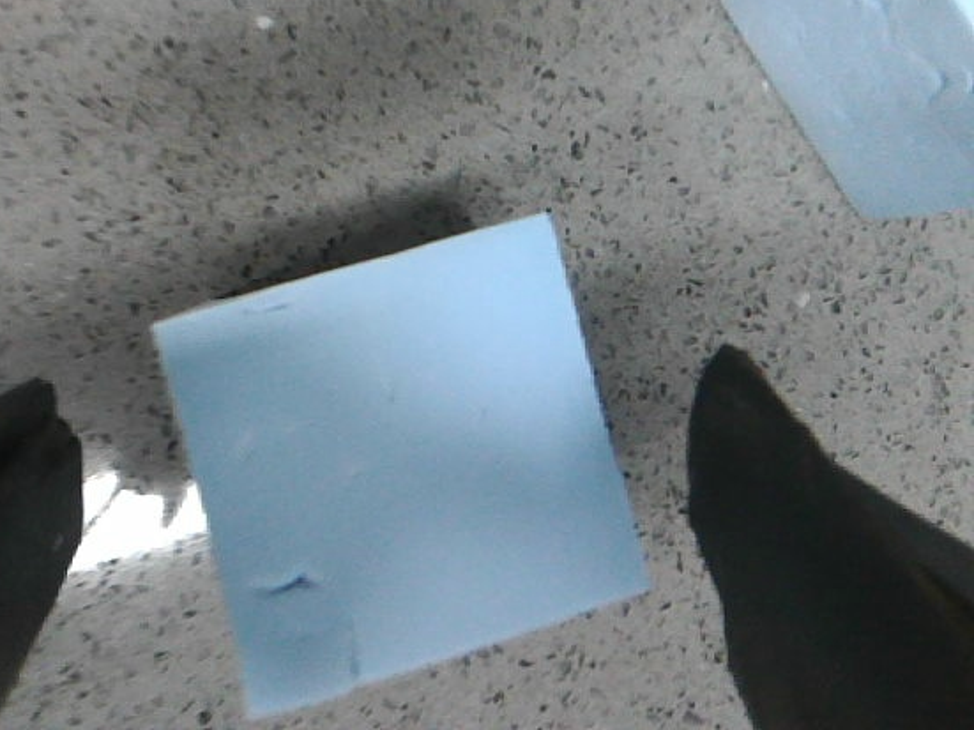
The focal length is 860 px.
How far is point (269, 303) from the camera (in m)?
0.125
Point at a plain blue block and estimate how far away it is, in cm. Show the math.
Location: (405, 472)
Opposite edges: (209, 517), (599, 410)
Apparent size = sqrt((599 - 209)^2 + (517 - 410)^2) = 404 px
Actual size ≈ 5.9 cm
Depth = focal length * actual size / apparent size = 860 * 5.9 / 404 = 12.6 cm
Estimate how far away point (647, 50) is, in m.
0.193
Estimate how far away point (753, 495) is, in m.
0.090
